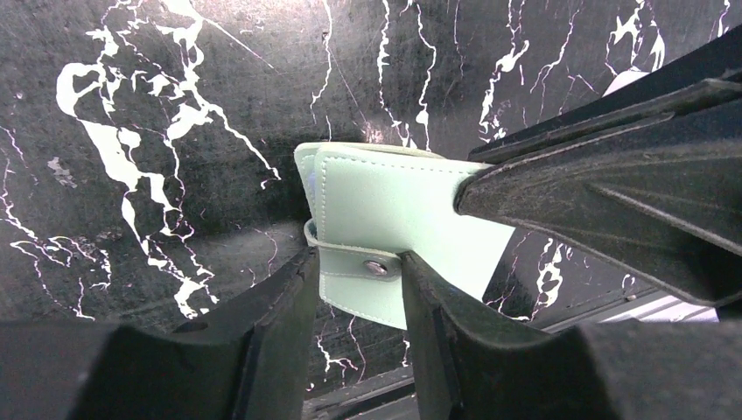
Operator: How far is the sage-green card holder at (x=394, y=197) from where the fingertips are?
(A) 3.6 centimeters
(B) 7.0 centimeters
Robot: (A)
